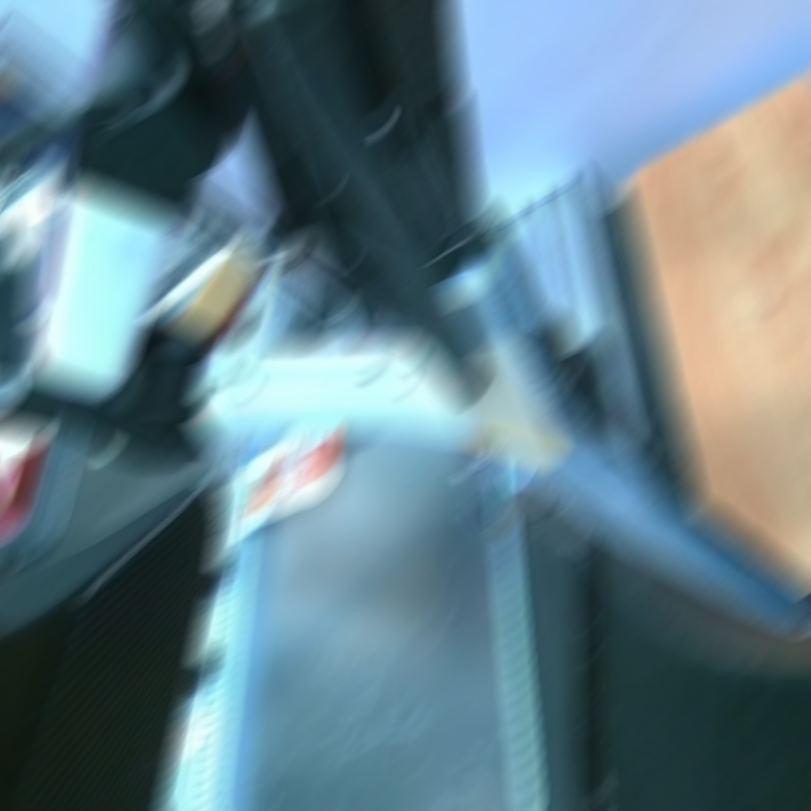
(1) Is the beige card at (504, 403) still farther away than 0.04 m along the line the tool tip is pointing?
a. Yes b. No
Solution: a.
